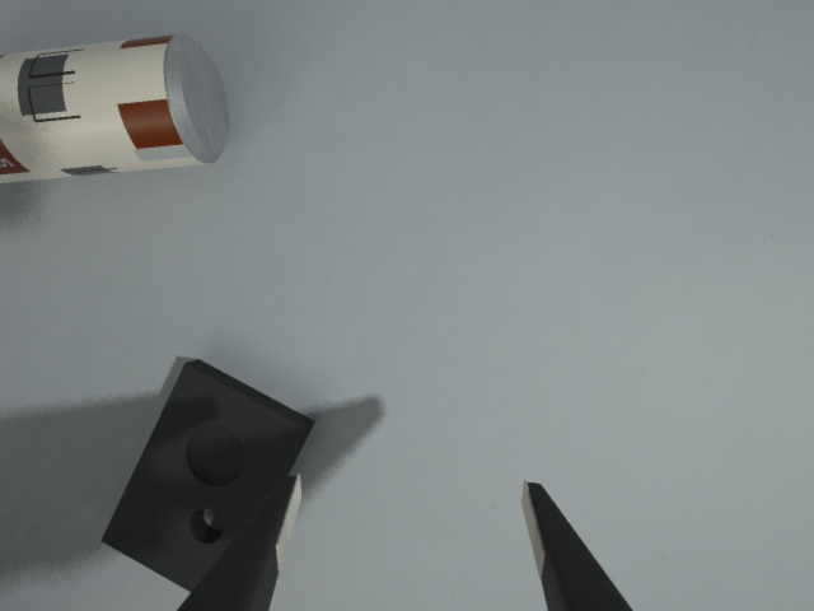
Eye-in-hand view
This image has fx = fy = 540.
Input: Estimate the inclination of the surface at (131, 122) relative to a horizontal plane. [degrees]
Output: 32°.
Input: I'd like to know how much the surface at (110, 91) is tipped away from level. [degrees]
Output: 5°.
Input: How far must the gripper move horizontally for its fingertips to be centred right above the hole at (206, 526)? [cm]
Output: 12 centimeters.
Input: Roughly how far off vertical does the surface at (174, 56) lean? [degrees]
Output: 39°.
